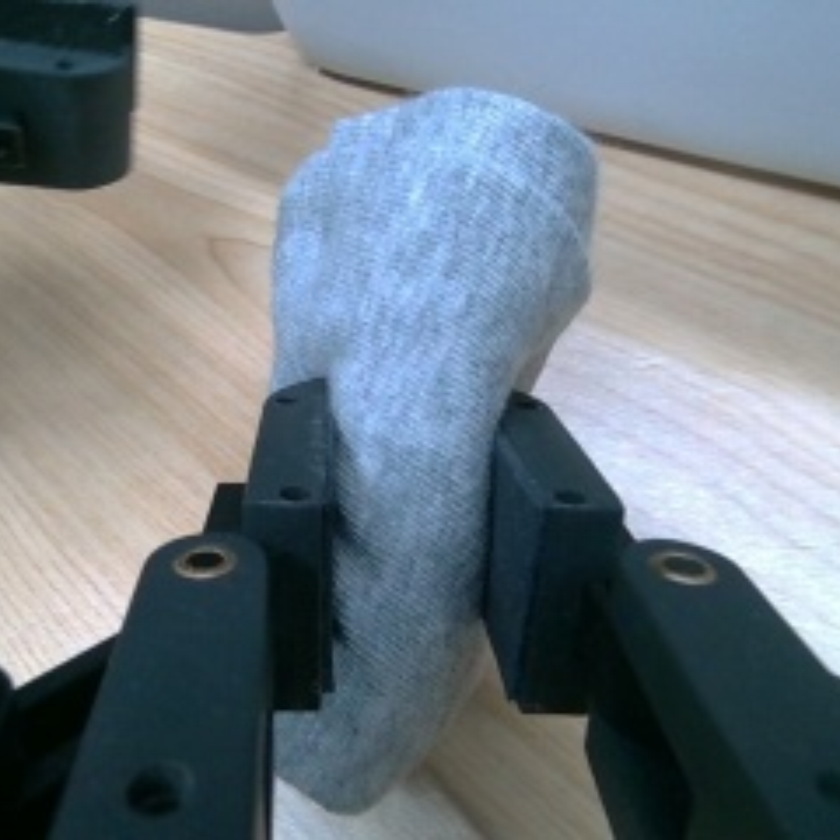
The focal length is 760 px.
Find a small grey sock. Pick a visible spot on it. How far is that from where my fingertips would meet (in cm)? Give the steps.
Where the fingertips would meet: at (398, 464), depth: about 11.2 cm
Small grey sock: at (435, 218), depth: about 7.8 cm
Forward = object depth - fingertip depth = 7.8 - 11.2 = -3.4 cm
Right of the fingertips: about 0.1 cm
Down from the fingertips: about -2.7 cm
Total distance = sqrt(forward^2 + right^2 + down^2) = sqrt((-3.4)^2 + 0.1^2 + (-2.7)^2) = 4.3 cm
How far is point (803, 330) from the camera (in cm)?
13.6
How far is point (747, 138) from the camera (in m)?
0.15
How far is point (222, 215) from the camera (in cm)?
20.7
